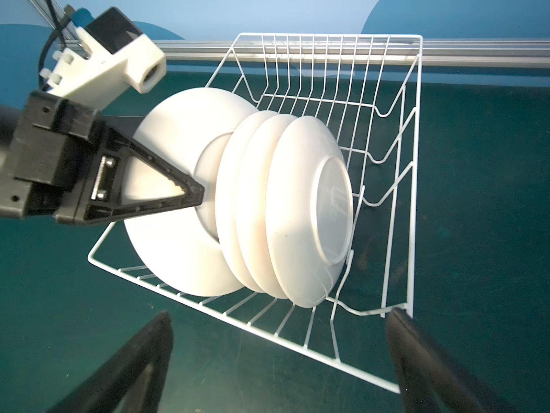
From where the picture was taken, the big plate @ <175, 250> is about 19.8 cm away.
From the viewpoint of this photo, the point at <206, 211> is 20.4 cm away.
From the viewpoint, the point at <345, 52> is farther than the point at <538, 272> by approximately 12.2 cm.
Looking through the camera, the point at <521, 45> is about 35.2 cm away.
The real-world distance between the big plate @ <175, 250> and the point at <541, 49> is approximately 58.8 cm.
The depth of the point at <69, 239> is 42.3 cm.
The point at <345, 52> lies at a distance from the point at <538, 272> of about 41.8 cm.
